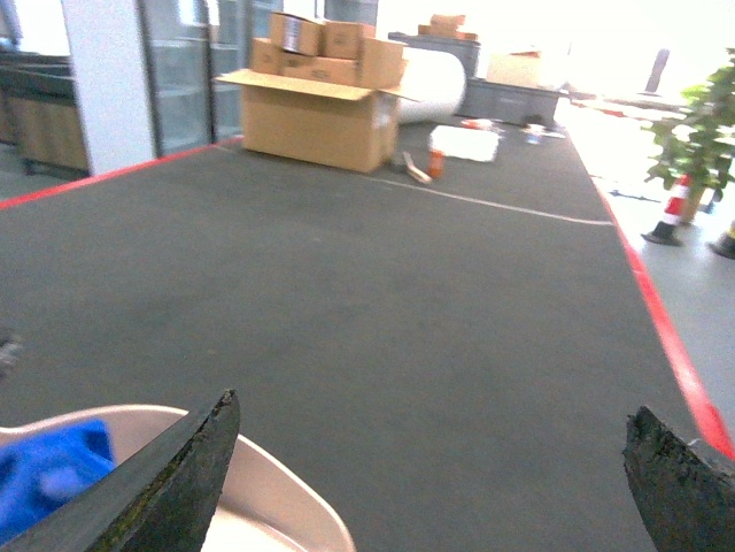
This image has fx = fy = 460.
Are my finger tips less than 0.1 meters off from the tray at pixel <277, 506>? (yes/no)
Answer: no
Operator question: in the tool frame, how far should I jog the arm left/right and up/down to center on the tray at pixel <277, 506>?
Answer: left by 0.066 meters, down by 0.163 meters
